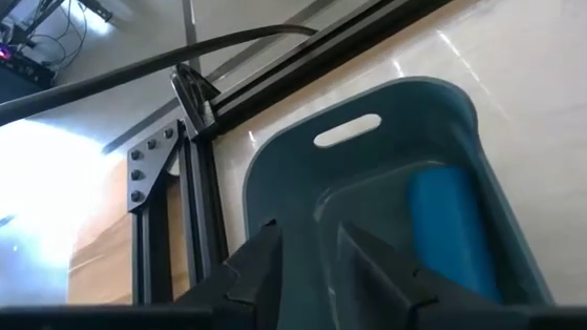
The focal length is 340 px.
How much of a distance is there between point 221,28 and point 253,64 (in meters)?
0.38

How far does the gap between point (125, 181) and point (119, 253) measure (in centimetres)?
6.0

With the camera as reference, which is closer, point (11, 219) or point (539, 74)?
point (539, 74)

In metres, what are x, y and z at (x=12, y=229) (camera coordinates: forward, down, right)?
(2.112, 0.421, -1.839)

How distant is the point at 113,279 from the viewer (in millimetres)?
261

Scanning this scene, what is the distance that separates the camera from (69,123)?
87.29 inches

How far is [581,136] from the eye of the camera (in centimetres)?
15.5

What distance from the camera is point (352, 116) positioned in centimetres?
15.3

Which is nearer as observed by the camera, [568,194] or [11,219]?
[568,194]

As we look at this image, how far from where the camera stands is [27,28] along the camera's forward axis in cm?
259.6

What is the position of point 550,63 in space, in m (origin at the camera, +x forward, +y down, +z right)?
(0.172, -0.050, 0.126)

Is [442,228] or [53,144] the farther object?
[53,144]

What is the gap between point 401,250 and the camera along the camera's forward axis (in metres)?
0.17

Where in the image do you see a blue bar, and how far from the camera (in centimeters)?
(451, 230), 13.7 centimeters

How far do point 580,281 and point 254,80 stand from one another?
21.1cm

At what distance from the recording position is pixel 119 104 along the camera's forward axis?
199.2cm

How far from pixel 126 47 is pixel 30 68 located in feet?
3.05

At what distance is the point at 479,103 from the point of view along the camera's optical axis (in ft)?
0.59

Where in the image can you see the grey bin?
[361, 130]
